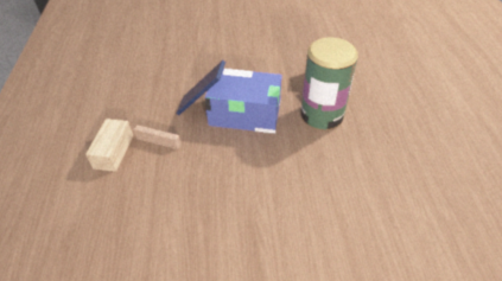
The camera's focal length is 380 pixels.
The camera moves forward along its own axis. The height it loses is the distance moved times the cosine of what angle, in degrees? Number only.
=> 42
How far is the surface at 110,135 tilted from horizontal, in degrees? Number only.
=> 0
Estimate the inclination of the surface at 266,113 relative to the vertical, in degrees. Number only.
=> 0
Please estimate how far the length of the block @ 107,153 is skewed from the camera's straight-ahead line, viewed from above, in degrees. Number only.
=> 9
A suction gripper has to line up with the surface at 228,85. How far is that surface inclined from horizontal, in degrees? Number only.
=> 0
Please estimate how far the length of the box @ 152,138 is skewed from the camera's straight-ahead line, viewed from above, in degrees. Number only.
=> 70
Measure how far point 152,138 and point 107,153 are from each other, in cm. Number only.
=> 7
